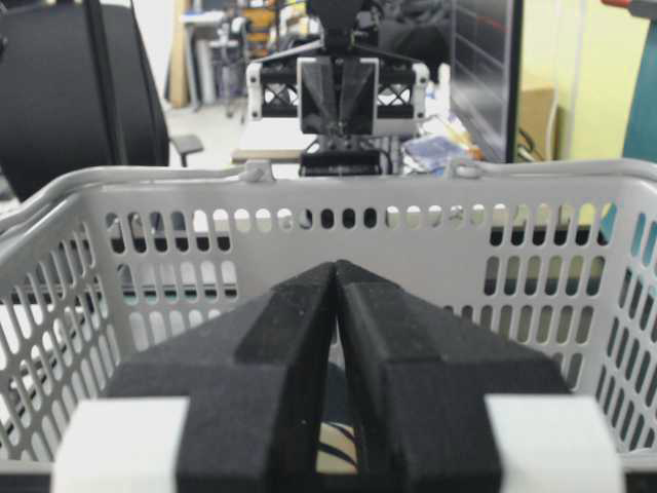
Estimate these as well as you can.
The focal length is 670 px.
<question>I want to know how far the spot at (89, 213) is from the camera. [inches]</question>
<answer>15.7 in</answer>
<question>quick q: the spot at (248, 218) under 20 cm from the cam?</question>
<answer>no</answer>
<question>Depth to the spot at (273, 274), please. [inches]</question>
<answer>16.2 in</answer>
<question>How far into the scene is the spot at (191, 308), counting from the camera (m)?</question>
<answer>0.430 m</answer>
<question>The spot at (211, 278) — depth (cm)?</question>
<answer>41.5 cm</answer>
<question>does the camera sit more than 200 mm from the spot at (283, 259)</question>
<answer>yes</answer>
